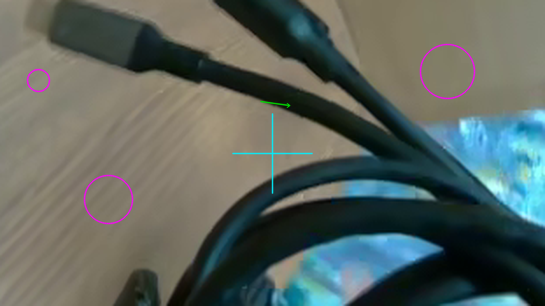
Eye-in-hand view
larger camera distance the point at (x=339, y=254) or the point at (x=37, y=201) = point at (x=339, y=254)
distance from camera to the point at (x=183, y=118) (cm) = 52
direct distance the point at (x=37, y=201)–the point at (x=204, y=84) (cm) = 22
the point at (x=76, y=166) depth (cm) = 42
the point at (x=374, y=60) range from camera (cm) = 86
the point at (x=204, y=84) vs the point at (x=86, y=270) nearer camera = point at (x=86, y=270)
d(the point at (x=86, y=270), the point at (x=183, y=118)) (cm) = 17
